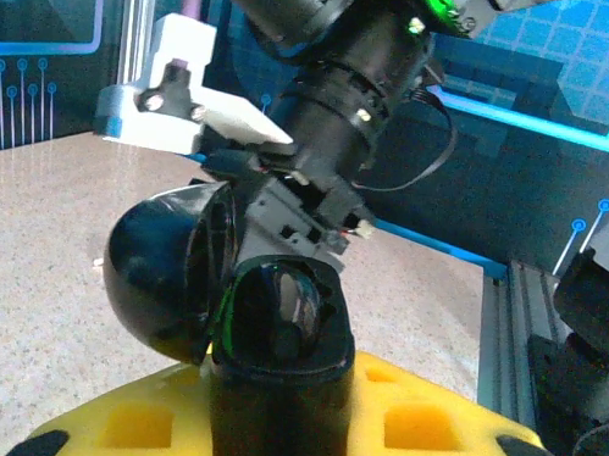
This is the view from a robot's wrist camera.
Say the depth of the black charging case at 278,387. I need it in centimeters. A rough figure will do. 6
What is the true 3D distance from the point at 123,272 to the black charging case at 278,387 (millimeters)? 25
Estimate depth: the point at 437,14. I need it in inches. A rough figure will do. 9
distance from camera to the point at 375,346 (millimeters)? 480
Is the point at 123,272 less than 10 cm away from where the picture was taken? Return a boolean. true
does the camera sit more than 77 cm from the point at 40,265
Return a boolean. false
